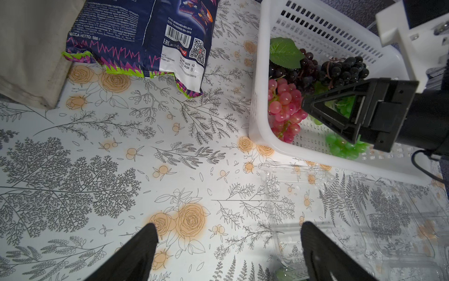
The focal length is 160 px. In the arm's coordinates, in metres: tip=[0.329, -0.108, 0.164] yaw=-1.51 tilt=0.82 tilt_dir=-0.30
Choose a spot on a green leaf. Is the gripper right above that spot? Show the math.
Green leaf: at (286, 55)
Where the gripper would land: (190, 205)
Offset right in the image ≈ 0.141 m
Offset up in the image ≈ 0.233 m
Image right, in the arm's axes = (cos(yaw), sin(yaw)) = (cos(-1.51), sin(-1.51)) = (0.061, -0.998)
Image up, in the arm's axes = (-sin(yaw), cos(yaw)) = (0.998, 0.061)
Move = offset right * image right + offset up * image up = 0.141 * (0.061, -0.998) + 0.233 * (0.998, 0.061) = (0.241, -0.127) m
Target = tip + move = (0.329, -0.108) + (0.241, -0.127) = (0.570, -0.235) m
Distance to move = sqrt(0.241^2 + (-0.127)^2) = 0.272 m
Lined up (within 0.02 m)? 0.272 >= 0.02, so no
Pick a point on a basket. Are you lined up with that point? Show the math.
Basket: at (321, 30)
Where the gripper would land: (190, 205)
Offset right in the image ≈ 0.217 m
Offset up in the image ≈ 0.294 m
Image right, in the arm's axes = (cos(yaw), sin(yaw)) = (cos(-1.51), sin(-1.51)) = (0.061, -0.998)
Image up, in the arm's axes = (-sin(yaw), cos(yaw)) = (0.998, 0.061)
Move = offset right * image right + offset up * image up = 0.217 * (0.061, -0.998) + 0.294 * (0.998, 0.061) = (0.307, -0.199) m
Target = tip + move = (0.329, -0.108) + (0.307, -0.199) = (0.636, -0.307) m
Distance to move = sqrt(0.307^2 + (-0.199)^2) = 0.366 m
Lined up (within 0.02 m)? 0.366 >= 0.02, so no
